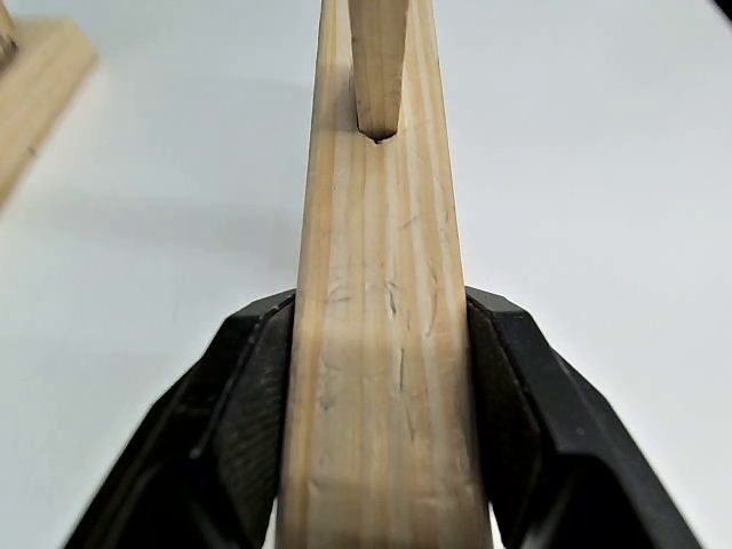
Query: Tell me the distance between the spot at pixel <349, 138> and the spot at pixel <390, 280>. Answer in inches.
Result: ~1.8 in
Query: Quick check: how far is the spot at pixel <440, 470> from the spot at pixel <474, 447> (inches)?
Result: ~0.3 in
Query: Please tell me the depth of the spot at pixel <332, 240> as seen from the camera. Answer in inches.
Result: ~3.5 in
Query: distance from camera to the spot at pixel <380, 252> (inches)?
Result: ~3.5 in
